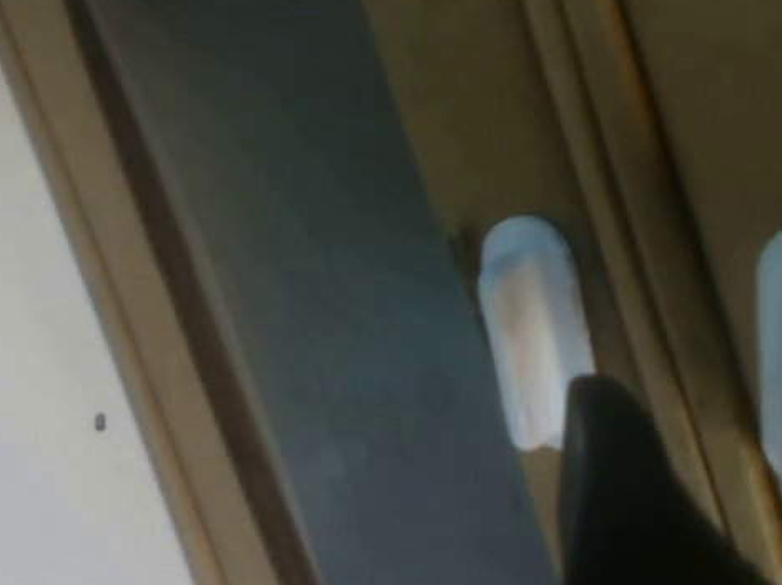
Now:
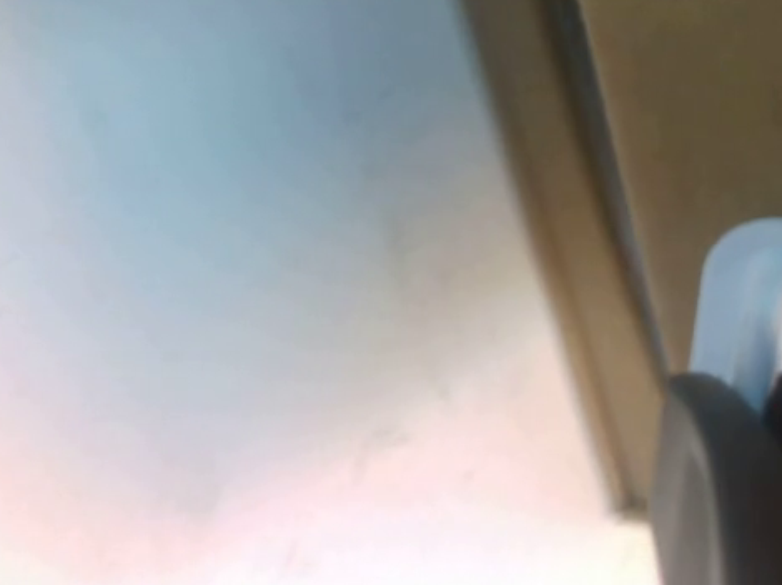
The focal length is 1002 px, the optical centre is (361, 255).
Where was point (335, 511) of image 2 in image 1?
out of view
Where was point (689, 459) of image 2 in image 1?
on the gripper
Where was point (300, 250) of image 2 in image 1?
out of view
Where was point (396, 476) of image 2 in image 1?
out of view
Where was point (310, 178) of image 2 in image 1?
out of view
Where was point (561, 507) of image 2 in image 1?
out of view
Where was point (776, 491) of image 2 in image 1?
on the gripper
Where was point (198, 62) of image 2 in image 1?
out of view
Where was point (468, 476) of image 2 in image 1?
out of view
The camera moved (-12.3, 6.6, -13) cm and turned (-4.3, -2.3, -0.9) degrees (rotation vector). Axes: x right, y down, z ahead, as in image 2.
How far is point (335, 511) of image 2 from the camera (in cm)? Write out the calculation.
In image 1: out of view, so can't triangulate
Depth by eye ≈ 28.5 cm
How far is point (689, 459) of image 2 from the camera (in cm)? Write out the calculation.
In image 1: it moves with the camera, so can't triangulate
Depth by eye ≈ 10.1 cm
